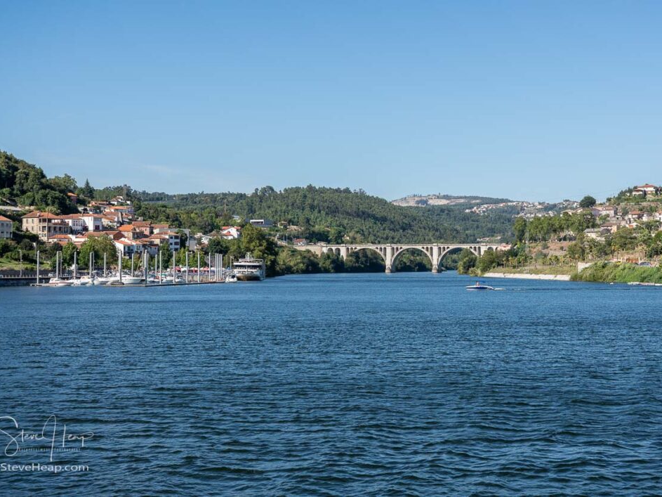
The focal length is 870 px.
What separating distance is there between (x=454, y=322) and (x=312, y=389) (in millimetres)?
27536

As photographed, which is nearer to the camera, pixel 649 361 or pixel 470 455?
pixel 470 455

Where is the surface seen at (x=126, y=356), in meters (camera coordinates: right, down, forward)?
(-8.15, 4.30, 34.34)

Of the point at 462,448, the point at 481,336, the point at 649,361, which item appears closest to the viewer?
the point at 462,448

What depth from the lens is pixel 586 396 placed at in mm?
25339

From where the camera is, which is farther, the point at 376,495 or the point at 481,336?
the point at 481,336

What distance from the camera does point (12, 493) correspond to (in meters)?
16.3

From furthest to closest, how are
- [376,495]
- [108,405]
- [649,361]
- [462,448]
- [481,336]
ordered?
[481,336] → [649,361] → [108,405] → [462,448] → [376,495]

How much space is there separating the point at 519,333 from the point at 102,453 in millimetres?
29708

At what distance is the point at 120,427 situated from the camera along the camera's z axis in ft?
69.2

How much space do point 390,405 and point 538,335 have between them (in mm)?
21485

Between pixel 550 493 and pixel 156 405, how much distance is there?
459 inches

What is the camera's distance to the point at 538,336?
43.1m

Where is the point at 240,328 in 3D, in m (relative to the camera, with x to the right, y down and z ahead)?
(-5.00, 4.42, 47.78)

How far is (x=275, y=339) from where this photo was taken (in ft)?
136

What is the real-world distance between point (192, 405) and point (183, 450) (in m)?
4.97

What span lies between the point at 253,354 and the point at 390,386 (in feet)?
31.3

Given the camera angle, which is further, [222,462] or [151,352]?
[151,352]

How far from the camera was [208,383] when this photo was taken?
27.6 metres

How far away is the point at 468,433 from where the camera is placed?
67.8 ft

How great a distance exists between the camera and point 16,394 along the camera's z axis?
82.9ft

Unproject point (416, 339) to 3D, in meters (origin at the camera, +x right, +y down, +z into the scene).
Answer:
(4.08, 4.35, 41.25)

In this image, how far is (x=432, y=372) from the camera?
1178 inches
